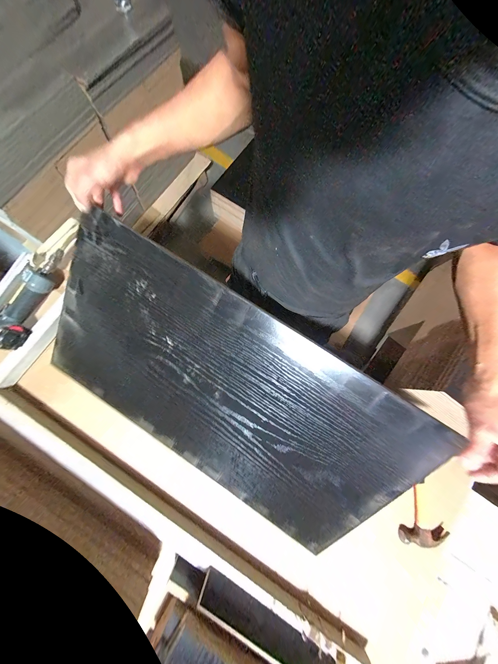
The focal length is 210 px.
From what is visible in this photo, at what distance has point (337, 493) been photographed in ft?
1.35

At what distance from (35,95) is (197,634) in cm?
152.2

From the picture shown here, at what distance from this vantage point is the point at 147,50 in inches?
35.37

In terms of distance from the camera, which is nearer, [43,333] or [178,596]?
[178,596]

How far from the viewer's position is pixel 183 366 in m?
0.43

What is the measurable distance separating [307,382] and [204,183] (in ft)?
5.68

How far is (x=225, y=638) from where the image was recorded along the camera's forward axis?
36.6 cm

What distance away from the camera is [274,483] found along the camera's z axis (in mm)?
440

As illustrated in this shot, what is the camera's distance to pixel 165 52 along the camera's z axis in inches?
37.87

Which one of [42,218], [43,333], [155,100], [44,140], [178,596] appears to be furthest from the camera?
[155,100]

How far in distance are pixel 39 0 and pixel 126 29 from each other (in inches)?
10.35

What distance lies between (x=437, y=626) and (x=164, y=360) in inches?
35.23

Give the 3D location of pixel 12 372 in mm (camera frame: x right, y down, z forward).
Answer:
(-559, 96, 503)

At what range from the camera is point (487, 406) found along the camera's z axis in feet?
0.93

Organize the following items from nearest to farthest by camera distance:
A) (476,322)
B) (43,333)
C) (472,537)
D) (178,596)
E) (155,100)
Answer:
(476,322)
(178,596)
(43,333)
(472,537)
(155,100)

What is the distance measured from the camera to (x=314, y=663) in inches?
14.61

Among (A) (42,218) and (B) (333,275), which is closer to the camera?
(B) (333,275)

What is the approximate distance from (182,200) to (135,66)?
2.070 feet

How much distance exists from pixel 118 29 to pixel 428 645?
2.15 m

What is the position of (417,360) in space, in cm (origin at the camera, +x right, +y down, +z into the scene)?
(69.8, 11.8, 88.0)

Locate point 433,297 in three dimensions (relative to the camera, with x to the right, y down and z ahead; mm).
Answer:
(1101, -208, 1268)

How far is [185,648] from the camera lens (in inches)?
13.73

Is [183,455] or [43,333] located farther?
[43,333]
